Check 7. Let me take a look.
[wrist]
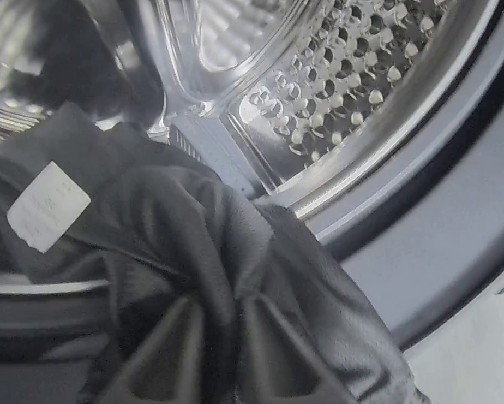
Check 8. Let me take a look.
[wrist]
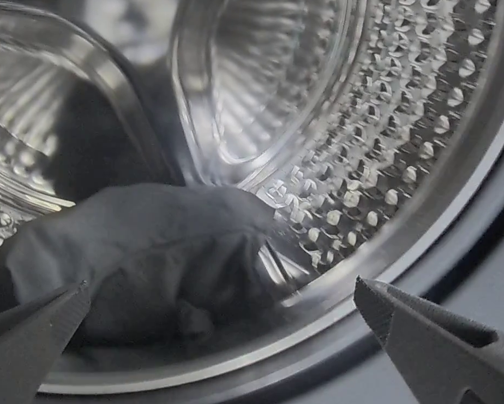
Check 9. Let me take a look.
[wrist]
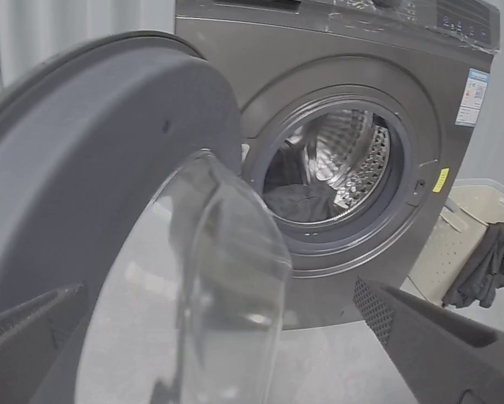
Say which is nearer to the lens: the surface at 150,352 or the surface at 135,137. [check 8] I'd say the surface at 150,352.
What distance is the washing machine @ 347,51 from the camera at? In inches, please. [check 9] 14.9in.
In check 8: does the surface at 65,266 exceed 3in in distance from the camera Yes
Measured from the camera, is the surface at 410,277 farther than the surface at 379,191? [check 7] No
